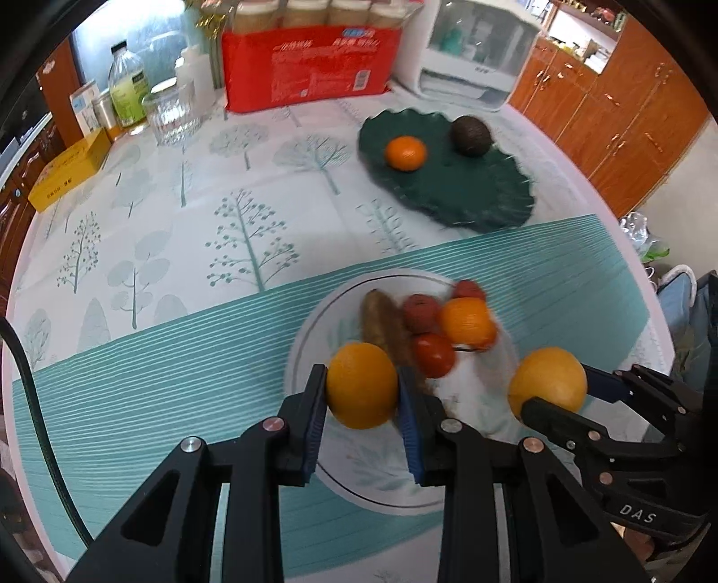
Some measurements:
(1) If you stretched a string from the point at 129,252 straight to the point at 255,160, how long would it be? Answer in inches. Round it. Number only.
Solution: 7
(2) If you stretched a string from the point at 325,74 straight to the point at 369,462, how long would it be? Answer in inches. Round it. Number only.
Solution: 19
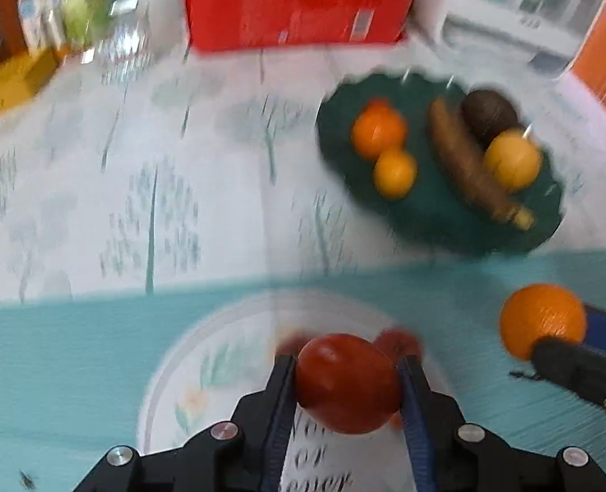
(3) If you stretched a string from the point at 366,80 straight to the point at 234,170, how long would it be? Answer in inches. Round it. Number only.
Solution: 7
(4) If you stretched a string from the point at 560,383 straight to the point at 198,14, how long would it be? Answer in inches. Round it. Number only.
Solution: 18
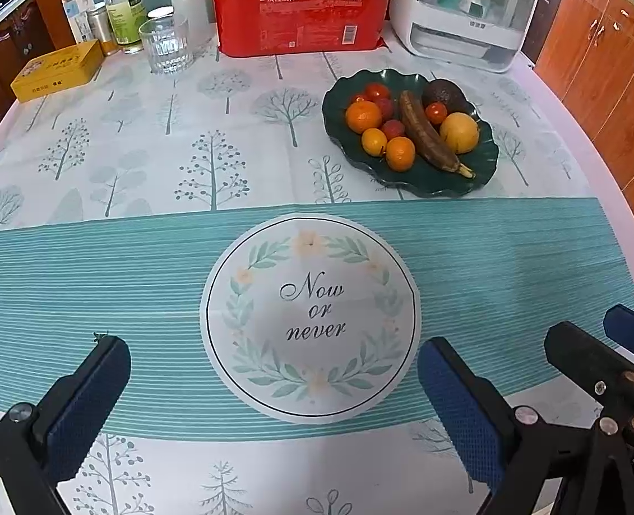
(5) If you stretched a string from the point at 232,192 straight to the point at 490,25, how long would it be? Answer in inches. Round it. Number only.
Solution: 21
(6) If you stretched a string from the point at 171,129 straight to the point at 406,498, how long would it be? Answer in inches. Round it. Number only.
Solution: 20
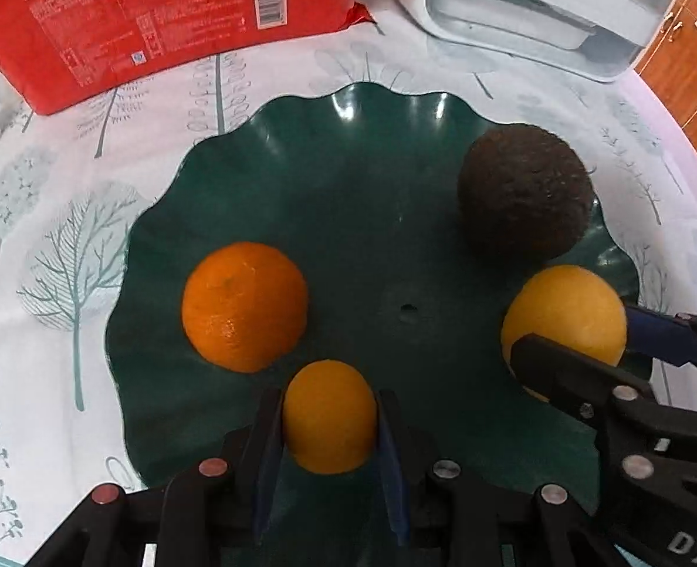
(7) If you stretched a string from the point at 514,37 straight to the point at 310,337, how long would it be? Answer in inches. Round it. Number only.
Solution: 12
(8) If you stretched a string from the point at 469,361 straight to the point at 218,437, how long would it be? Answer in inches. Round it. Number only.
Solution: 4
